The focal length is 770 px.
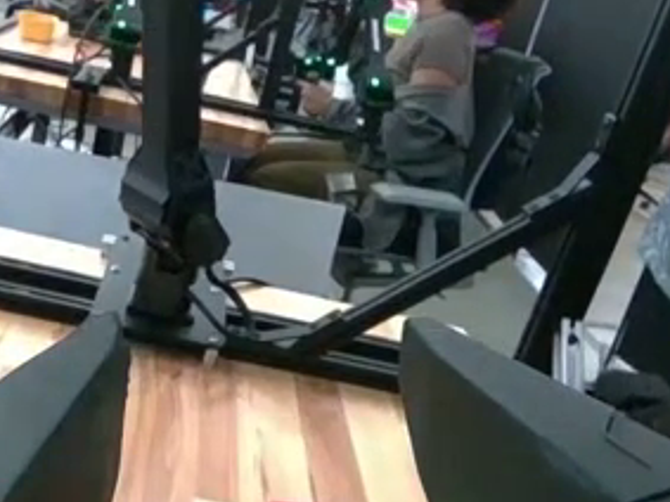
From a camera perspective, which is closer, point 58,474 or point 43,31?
point 58,474

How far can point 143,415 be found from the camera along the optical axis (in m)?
0.599

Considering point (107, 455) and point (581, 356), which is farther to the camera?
point (581, 356)

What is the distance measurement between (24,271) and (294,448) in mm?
319

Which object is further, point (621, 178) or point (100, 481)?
point (621, 178)

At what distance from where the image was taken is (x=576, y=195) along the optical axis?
715 millimetres

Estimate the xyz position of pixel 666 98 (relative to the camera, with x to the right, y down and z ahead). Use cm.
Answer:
(27.1, -12.8, 68.8)

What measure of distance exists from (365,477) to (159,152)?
0.310m

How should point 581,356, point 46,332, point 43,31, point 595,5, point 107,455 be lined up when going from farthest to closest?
1. point 595,5
2. point 43,31
3. point 581,356
4. point 46,332
5. point 107,455

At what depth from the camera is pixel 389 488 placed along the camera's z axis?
617mm

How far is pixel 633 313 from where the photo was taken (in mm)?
3213

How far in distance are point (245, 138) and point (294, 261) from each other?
12.35 inches

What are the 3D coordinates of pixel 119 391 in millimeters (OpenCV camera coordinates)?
(-27, 18, 95)

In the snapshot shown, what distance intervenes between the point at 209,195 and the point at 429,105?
1.409 meters

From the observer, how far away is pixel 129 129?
167.8cm

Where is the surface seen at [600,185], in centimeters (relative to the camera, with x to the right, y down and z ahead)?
(22.6, -5.8, 71.2)

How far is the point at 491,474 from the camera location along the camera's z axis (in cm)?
8.5

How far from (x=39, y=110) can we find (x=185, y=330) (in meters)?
1.124

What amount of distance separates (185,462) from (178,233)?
199mm

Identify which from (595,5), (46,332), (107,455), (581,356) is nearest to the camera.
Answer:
(107,455)

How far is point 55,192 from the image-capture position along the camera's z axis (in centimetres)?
157.9

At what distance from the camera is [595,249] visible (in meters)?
0.734

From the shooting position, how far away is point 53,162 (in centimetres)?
156.3
